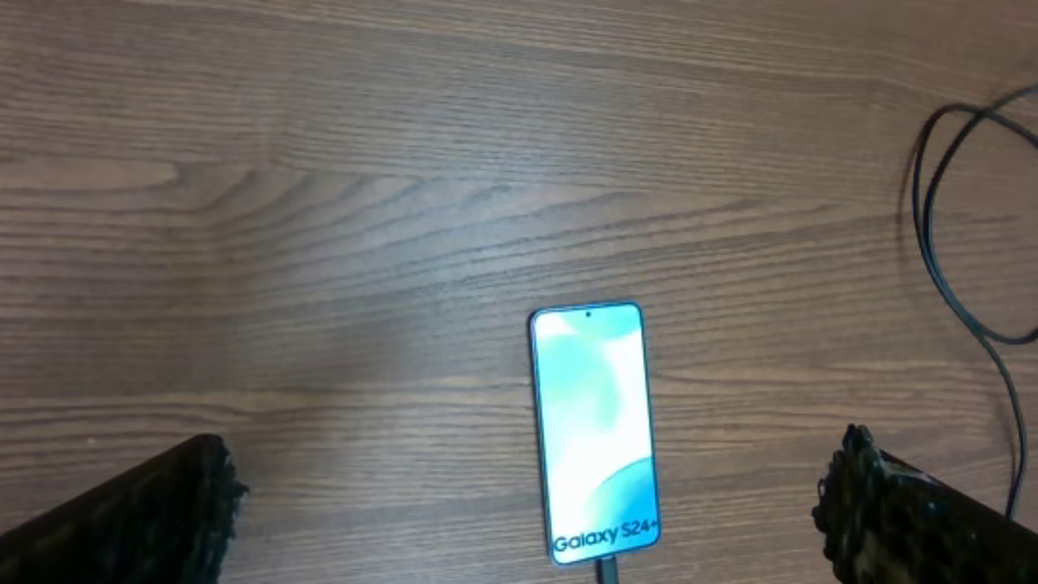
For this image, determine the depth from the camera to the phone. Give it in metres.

0.396

